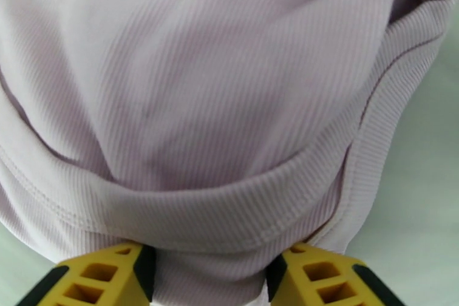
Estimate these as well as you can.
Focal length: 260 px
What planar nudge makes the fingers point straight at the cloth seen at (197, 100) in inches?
Left 0.3 in; up 2.2 in.
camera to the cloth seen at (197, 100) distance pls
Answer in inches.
3.0 in.
